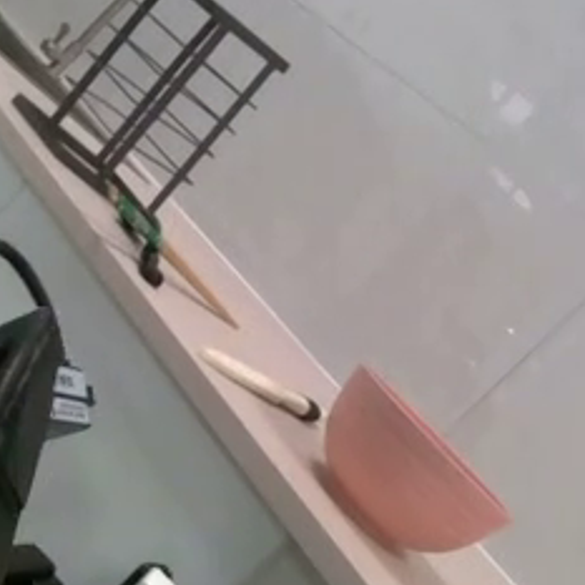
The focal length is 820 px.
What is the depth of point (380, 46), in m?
1.376
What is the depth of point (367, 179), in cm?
129.9
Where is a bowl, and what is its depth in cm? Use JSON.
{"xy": [405, 480], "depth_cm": 50.9}
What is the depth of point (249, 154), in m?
1.429
